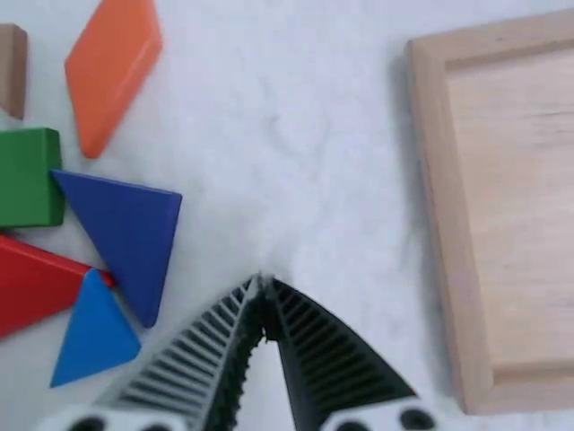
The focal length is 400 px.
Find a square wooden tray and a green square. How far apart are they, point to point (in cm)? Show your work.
Square wooden tray: pixel (431, 189), depth ≈ 13.7 cm
Green square: pixel (28, 176), depth ≈ 14.6 cm
Gap in the image plane ≈ 14.2 cm
Depth gap = 14.6 − 13.7 = 0.9 cm
Distance = √(gap in the image plane² + depth gap²) = √(14.2² + 0.9²) = 14.2 cm
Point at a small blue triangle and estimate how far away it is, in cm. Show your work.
Position in the image: (92, 334)
Opposite edges: (68, 326), (139, 349)
Size in pixels = √((139 − 68)² + (349 − 326)²) = 75 px
True size ≈ 2.5 cm
Depth = focal length × true size ÷ size in pixels = 400 × 2.5 ÷ 75 = 13.3 cm
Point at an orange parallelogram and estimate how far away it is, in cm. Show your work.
Position in the image: (113, 69)
Opposite edges: (72, 49), (139, 90)
Size in pixels = √((139 − 72)² + (90 − 49)²) = 79 px
True size ≈ 2.7 cm
Depth = focal length × true size ÷ size in pixels = 400 × 2.7 ÷ 79 = 13.7 cm
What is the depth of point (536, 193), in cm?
13.4
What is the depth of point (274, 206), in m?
0.144
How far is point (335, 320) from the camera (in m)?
0.107
